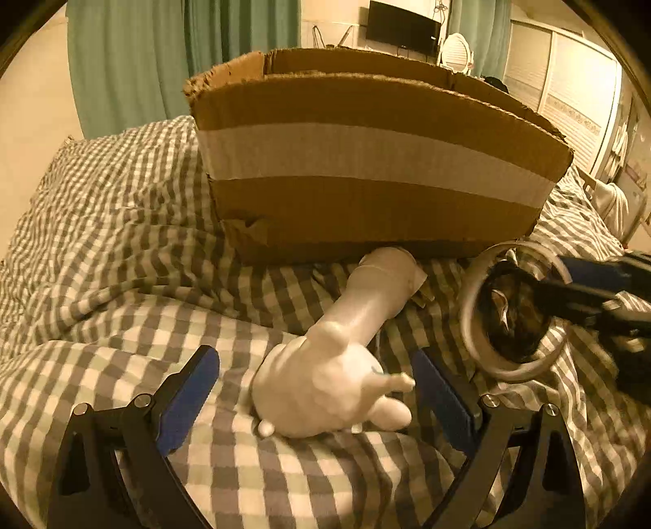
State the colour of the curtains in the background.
The curtains are a muted green-teal.
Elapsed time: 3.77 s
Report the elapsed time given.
The elapsed time is 3.77 s.
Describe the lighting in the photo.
Bright, warm indoor light
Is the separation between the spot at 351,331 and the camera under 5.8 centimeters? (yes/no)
No.
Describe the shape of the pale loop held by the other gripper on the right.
It is a round ring with an open centre.
